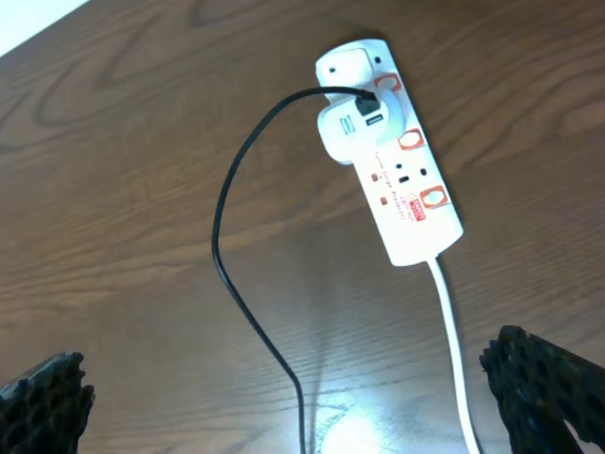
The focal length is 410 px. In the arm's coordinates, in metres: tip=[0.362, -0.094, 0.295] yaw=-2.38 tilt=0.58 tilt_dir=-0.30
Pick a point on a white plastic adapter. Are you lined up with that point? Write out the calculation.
White plastic adapter: pixel (371, 143)
Where the gripper would land: (371, 284)
Error right in the picture ≈ 0.006 m
Error up in the picture ≈ 0.119 m
Picture right, in the arm's axes = (cos(yaw), sin(yaw)) = (cos(-2.38), sin(-2.38)) = (-0.724, -0.690)
Picture up, in the arm's axes = (-sin(yaw), cos(yaw)) = (0.690, -0.724)
Move = error right * picture right + error up * picture up = 0.006 * (-0.724, -0.690) + 0.119 * (0.690, -0.724) = (0.078, -0.090) m
Target = tip + move = (0.362, -0.094) + (0.078, -0.090) = (0.440, -0.184) m
Distance to move = sqrt(0.078^2 + (-0.090)^2) = 0.119 m
Lined up (within 0.02 m)? 0.119 >= 0.02, so no
